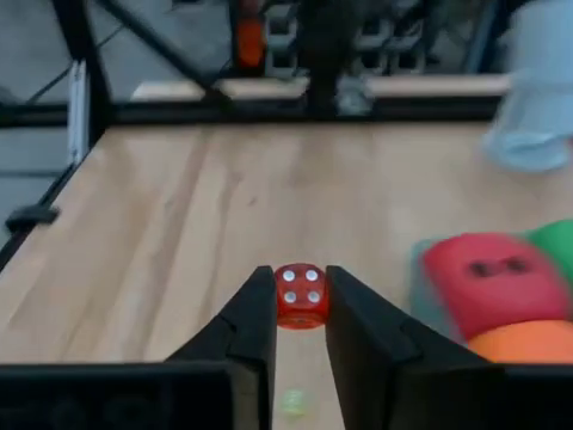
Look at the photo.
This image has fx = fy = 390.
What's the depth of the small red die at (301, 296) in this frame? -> 3.8in.
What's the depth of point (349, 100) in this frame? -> 23.6in.
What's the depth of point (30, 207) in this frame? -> 17.4in.
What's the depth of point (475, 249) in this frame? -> 12.1in.
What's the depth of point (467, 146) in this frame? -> 22.0in.
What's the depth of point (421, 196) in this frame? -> 18.8in.
